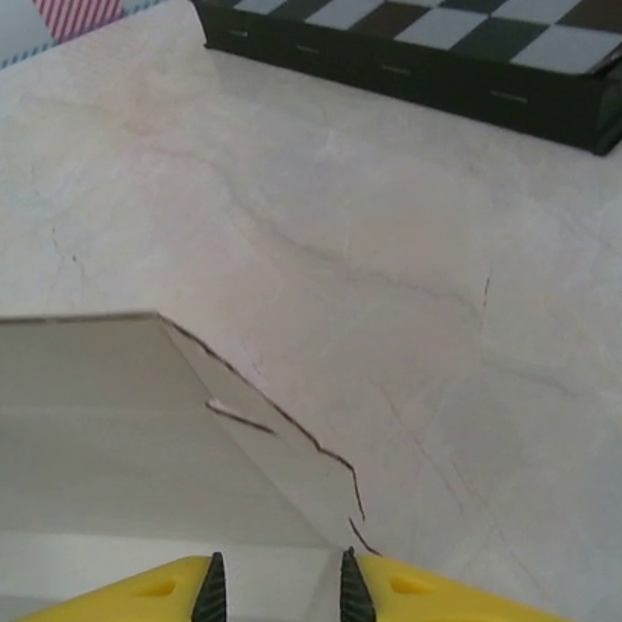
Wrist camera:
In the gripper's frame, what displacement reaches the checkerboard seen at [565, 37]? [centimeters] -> right: 15.2 centimeters, then up: 9.1 centimeters, then forward: 29.1 centimeters
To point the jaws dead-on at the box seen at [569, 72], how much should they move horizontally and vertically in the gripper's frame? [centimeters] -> right: 14.5 centimeters, then up: 7.4 centimeters
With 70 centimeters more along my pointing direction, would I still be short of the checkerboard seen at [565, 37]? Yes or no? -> no
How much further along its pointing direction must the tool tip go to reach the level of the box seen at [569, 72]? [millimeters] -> 261 millimeters
